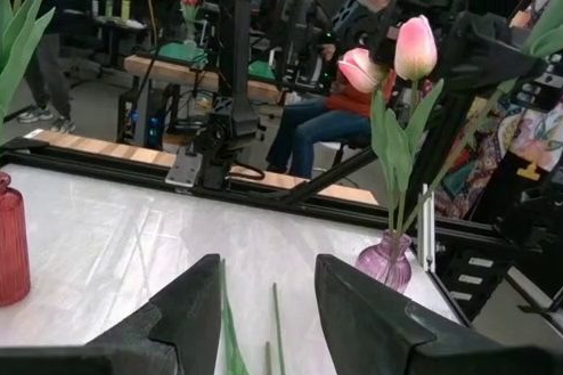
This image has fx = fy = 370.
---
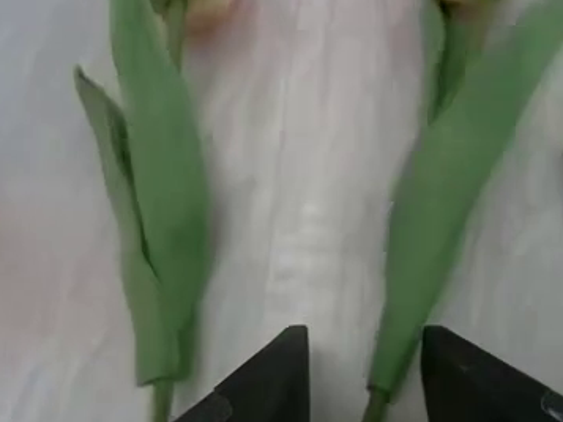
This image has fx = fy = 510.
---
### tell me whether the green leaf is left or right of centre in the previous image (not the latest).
right

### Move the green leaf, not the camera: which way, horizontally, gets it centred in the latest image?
left

